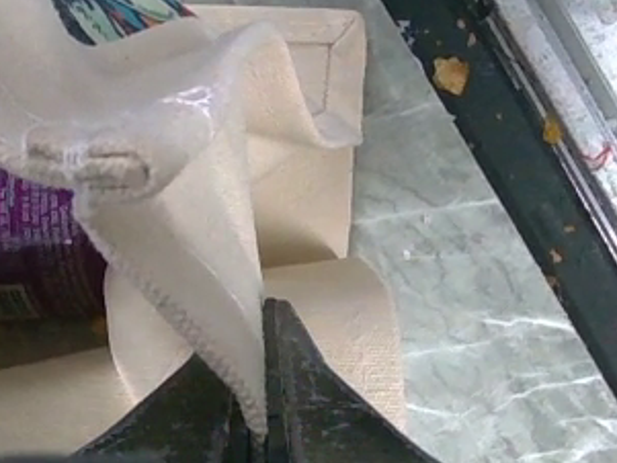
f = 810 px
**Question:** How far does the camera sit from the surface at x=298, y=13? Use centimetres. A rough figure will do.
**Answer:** 28

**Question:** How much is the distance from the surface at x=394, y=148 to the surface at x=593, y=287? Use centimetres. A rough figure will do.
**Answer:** 10

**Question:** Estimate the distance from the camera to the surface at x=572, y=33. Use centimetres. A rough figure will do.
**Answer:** 29

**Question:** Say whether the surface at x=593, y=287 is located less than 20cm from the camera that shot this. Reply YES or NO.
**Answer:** NO

